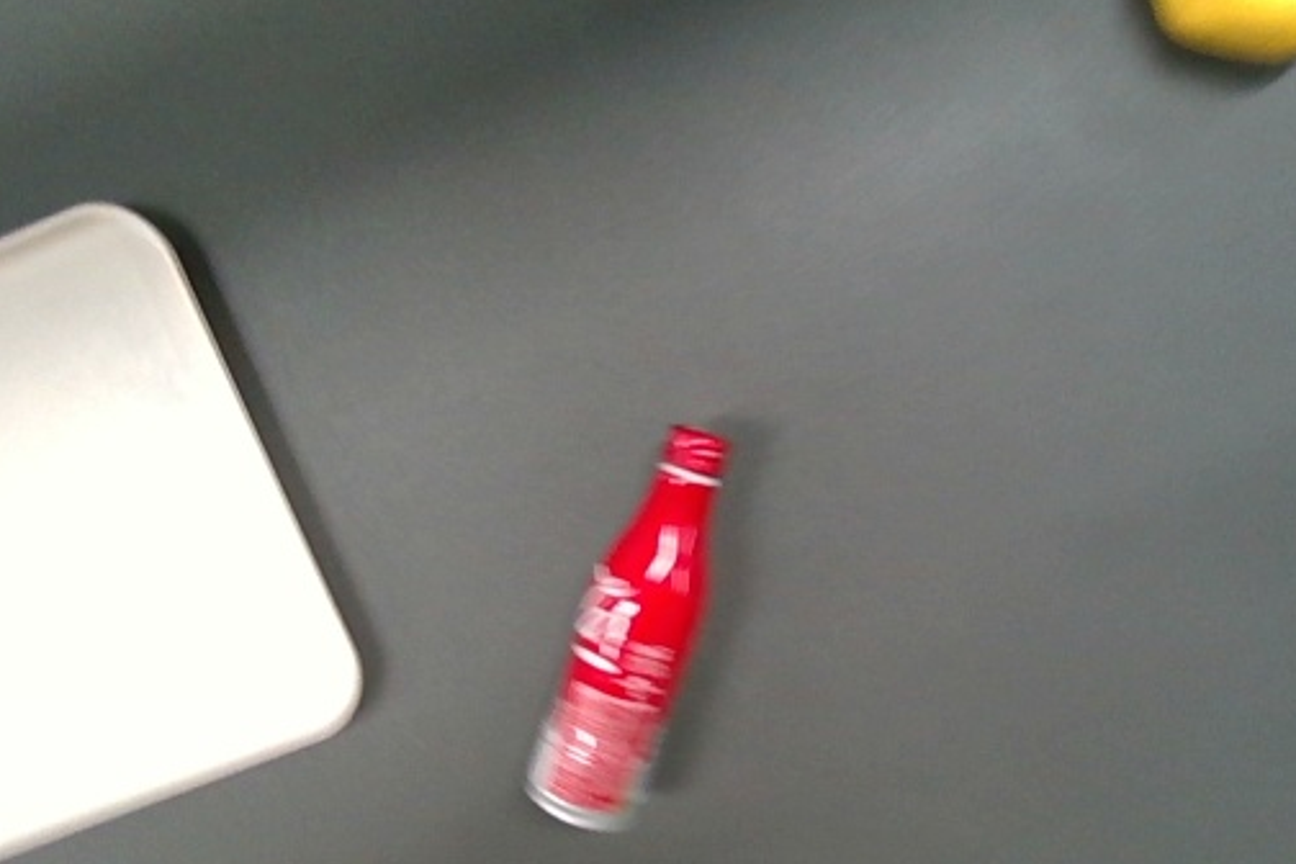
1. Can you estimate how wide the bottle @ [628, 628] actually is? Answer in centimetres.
~5.4 cm.
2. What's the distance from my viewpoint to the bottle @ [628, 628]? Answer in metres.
~0.433 m.
